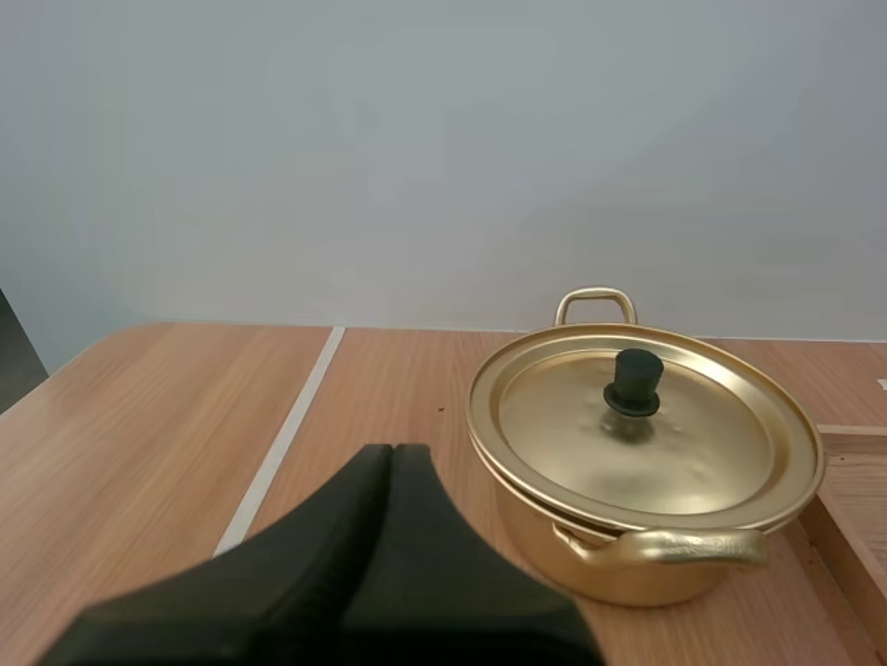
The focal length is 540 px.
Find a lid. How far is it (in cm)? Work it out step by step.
Location: (629, 426)
Endpoints: (499, 351), (790, 515)
Apparent span = √((790 - 499)² + (515 - 351)²) = 334 px
Physical span ≈ 16.8 cm
Depth = focal length · physical span / apparent span = 540 · 16.8 / 334 = 27.2 cm
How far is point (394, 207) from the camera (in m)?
0.441
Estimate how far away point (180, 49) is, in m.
0.387
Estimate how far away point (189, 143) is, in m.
0.425
